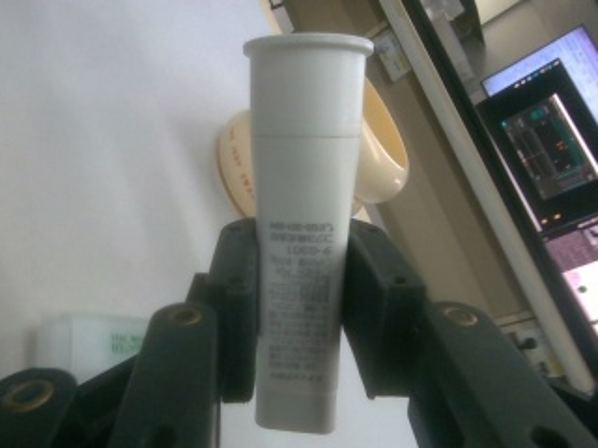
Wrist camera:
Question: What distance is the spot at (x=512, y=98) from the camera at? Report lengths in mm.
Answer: 1776mm.

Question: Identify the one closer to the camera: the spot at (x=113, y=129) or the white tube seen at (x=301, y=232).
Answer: The white tube seen at (x=301, y=232).

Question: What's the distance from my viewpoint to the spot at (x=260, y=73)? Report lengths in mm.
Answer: 80mm.

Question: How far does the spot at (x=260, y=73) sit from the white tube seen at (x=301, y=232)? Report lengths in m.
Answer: 0.03m.

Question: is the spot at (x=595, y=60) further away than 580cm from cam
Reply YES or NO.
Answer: NO.

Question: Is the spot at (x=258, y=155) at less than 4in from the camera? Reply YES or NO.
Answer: YES.

